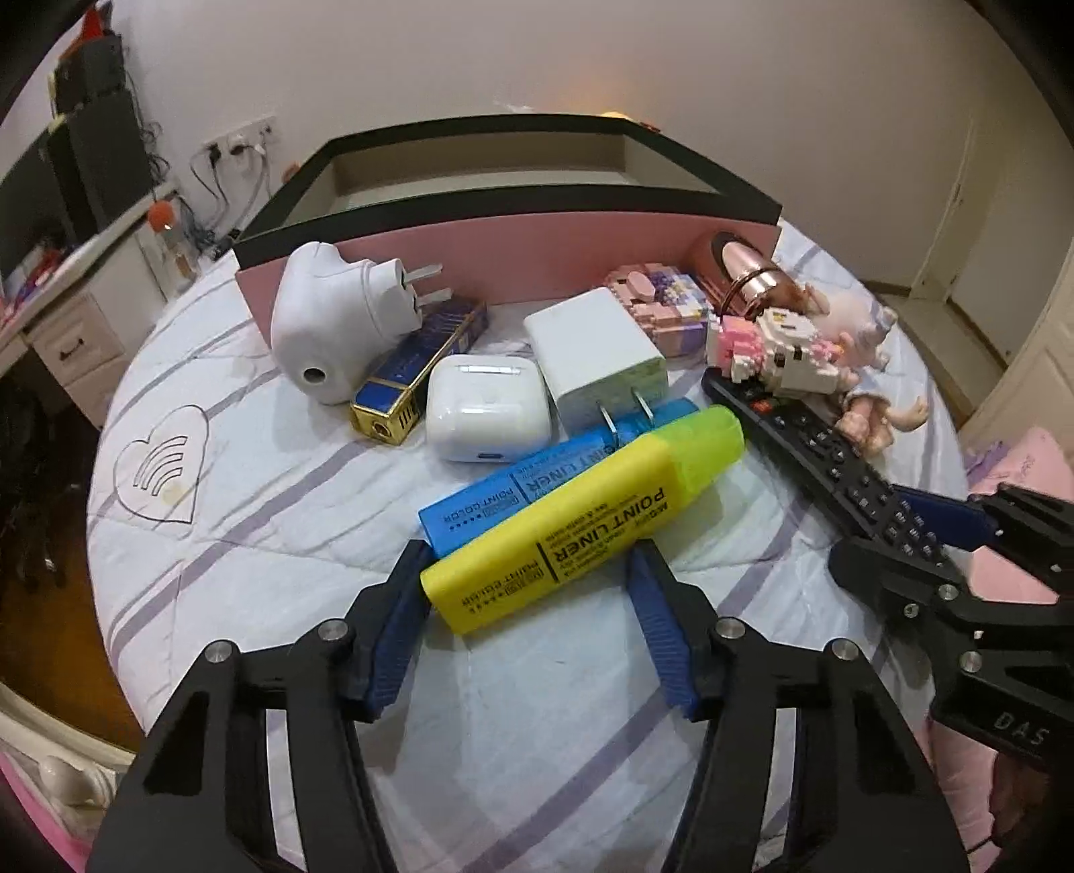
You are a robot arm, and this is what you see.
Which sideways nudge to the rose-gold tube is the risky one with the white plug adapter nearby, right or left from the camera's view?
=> left
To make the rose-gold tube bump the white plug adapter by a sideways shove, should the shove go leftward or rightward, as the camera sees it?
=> leftward
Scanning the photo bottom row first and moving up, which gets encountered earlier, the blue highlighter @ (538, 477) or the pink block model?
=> the blue highlighter
